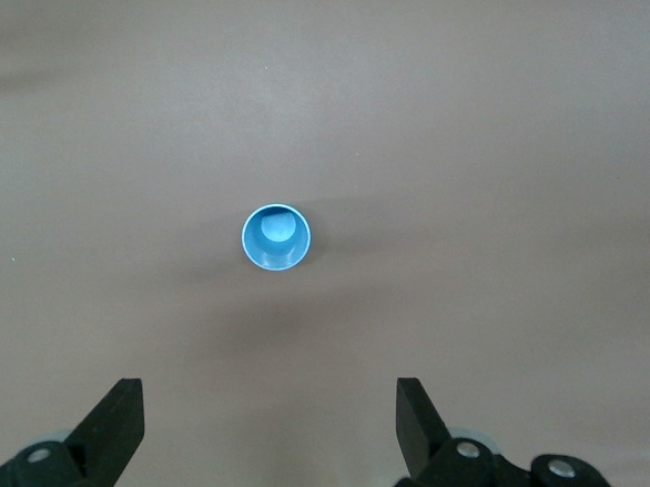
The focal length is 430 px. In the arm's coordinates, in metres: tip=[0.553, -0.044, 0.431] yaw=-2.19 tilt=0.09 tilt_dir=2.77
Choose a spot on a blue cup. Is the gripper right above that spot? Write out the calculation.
Blue cup: pixel (276, 236)
Spot straight below the gripper: (284, 218)
Error right in the image ≈ -0.011 m
Error up in the image ≈ -0.025 m
Image right, in the arm's axes = (cos(yaw), sin(yaw)) = (cos(-2.19), sin(-2.19)) = (-0.580, -0.814)
Image up, in the arm's axes = (-sin(yaw), cos(yaw)) = (0.814, -0.580)
Move = error right × image right + error up × image up = -0.011 × (-0.580, -0.814) + (-0.025) × (0.814, -0.580) = (-0.014, 0.023) m
New position = tip + move = (0.553, -0.044) + (-0.014, 0.023) = (0.539, -0.021) m
Distance to move = √((-0.014)² + 0.023²) = 0.027 m
Lined up (within 0.02 m)? 0.027 ≥ 0.02, so no
